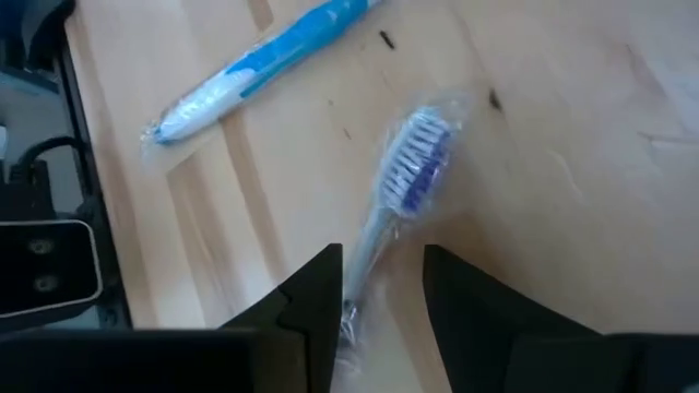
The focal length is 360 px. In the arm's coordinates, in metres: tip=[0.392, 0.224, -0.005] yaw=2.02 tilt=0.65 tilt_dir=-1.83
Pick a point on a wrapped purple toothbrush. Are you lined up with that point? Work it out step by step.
Wrapped purple toothbrush: pixel (406, 176)
Where the gripper would land, going straight down: (392, 255)
Offset right in the picture ≈ 0.007 m
Offset up in the picture ≈ 0.024 m
Picture right, in the arm's axes = (cos(yaw), sin(yaw)) = (cos(2.02), sin(2.02)) = (-0.434, 0.901)
Picture up, in the arm's axes = (-sin(yaw), cos(yaw)) = (-0.901, -0.434)
Move = offset right × picture right + offset up × picture up = 0.007 × (-0.434, 0.901) + 0.024 × (-0.901, -0.434) = (-0.025, -0.004) m
New position = tip + move = (0.392, 0.224) + (-0.025, -0.004) = (0.367, 0.220) m
Length of the move = √((-0.025)² + (-0.004)²) = 0.025 m
Lined up (within 0.02 m)? 0.025 ≥ 0.02, so no
